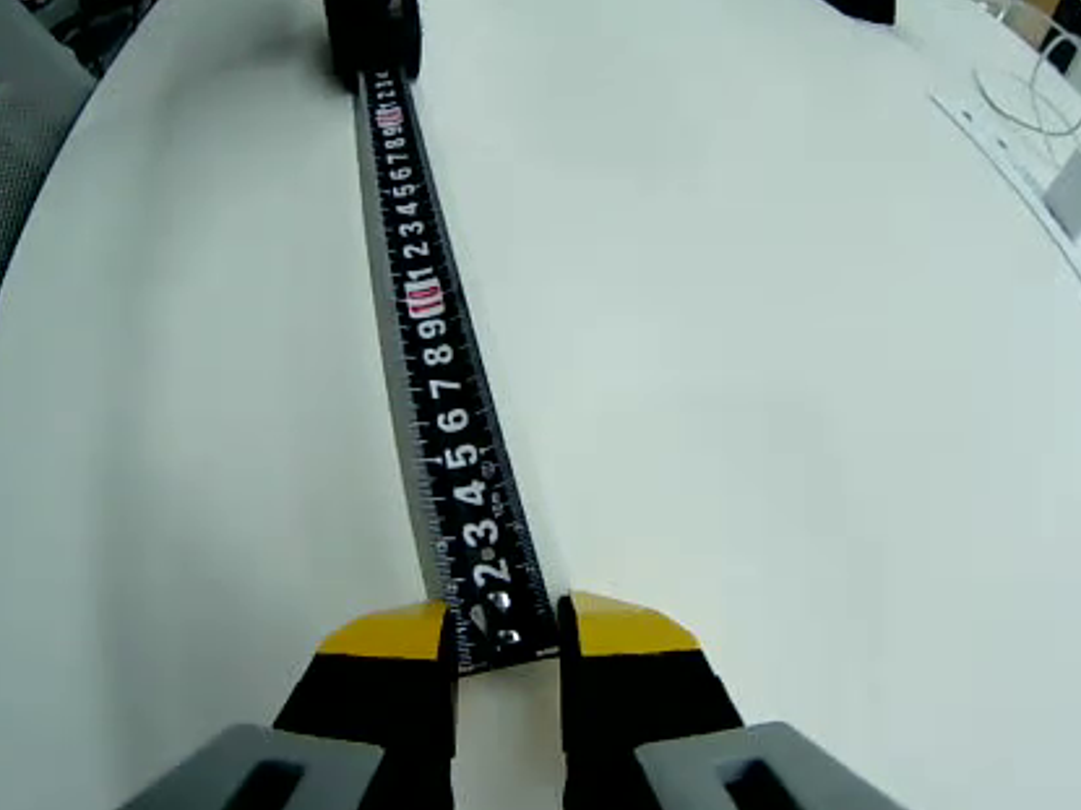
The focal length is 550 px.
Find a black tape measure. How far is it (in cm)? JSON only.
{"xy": [480, 561], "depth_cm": 12.6}
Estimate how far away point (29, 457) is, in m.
0.142
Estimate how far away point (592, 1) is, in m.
0.307
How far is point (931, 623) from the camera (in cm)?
11.1
